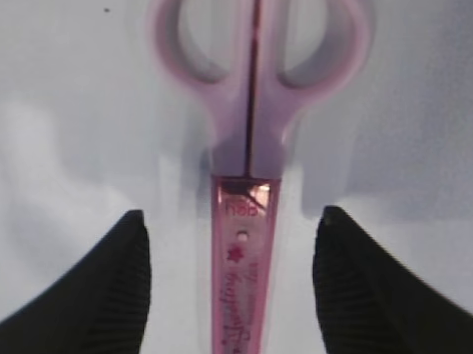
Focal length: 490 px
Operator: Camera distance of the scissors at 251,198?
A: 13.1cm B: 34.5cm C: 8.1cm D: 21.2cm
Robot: A
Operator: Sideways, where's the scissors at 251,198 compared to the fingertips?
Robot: 0.6cm to the right.
